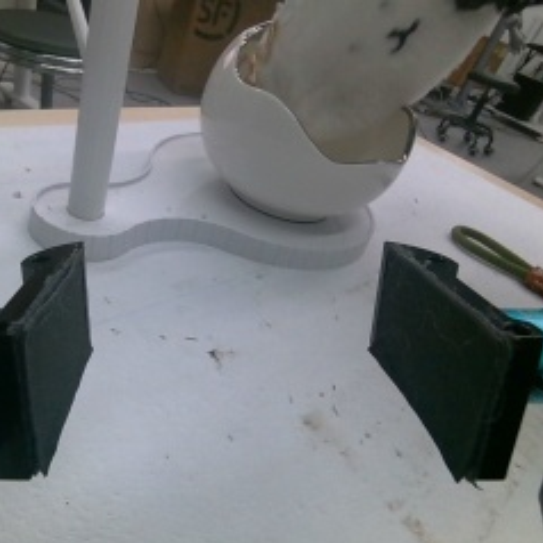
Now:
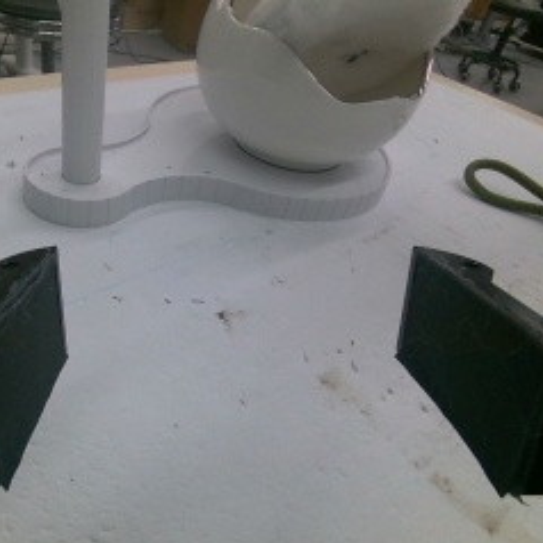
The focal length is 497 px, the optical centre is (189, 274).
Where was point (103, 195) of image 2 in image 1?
[106, 231]
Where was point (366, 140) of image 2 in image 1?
[352, 195]
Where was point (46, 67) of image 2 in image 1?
[45, 98]
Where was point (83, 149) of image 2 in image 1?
[91, 187]
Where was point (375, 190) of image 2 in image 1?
[359, 244]
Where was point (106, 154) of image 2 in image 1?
[110, 191]
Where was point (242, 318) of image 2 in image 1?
[232, 357]
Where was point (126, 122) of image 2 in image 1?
[129, 162]
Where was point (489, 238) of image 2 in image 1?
hidden
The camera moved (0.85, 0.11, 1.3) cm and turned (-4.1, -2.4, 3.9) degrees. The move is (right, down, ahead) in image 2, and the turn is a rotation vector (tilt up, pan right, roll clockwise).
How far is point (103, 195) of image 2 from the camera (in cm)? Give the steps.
In image 1: (106, 231)
Lens distortion: small
Without the rotation = (106, 231) rotated by (4.1, 2.4, -3.9) degrees = (123, 200)
Shift in x = 123 − 103 = 20 px
Pixels from centre = 123 − 189 = -66 px
Depth = (focal length × move right − pixels from centre × move ahead) / shift = (497 × 0.85 − (-66) × 1.3) / 20 = (422.45 − (-85.8)) / 20 = 508.25 / 20 = 25.4 cm
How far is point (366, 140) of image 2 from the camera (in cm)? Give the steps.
In image 1: (352, 195)
Lens distortion: small
Without the rotation = (352, 195) rotated by (4.1, 2.4, -3.9) degrees = (371, 145)
Shift in x = 371 − 366 = 5 px, too small to triangulate
Depth by eye ≈ 27.4 cm
